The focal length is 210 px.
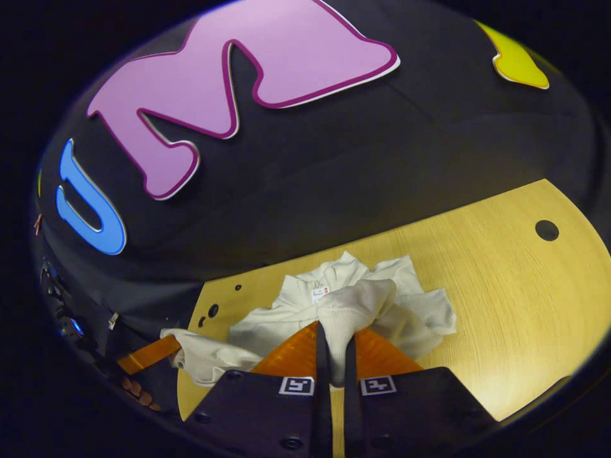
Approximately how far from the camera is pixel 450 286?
0.251 metres

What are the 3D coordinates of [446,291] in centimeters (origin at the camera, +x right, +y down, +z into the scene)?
(21.8, 11.2, 25.0)

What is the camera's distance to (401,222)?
0.387m

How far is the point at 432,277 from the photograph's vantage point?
0.284 m

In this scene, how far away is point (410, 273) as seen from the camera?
29.5 cm

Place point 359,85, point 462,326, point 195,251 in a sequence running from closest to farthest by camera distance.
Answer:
point 359,85 < point 462,326 < point 195,251

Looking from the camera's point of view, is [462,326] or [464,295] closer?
[462,326]

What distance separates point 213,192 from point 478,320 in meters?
0.446

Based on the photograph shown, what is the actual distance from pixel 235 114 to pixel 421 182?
29.4cm

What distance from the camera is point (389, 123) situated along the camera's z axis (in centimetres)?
20.4

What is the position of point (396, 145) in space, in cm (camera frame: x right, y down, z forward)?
(11.8, -12.9, 23.2)

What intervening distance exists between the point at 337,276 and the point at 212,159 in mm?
312

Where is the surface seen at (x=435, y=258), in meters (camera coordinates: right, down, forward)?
(0.228, 0.059, 0.305)

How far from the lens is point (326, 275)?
39.4 centimetres

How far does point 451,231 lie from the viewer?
321 millimetres

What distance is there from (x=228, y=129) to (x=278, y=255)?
0.346 metres

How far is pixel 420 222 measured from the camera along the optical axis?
38.0 cm

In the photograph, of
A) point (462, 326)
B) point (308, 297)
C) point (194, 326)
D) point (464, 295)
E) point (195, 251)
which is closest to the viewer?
point (462, 326)

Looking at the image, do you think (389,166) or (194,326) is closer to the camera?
(389,166)

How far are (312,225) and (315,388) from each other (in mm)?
329

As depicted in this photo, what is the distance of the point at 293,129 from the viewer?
0.211m

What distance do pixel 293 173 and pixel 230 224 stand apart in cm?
16.7

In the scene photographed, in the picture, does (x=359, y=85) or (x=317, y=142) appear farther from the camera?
(x=317, y=142)
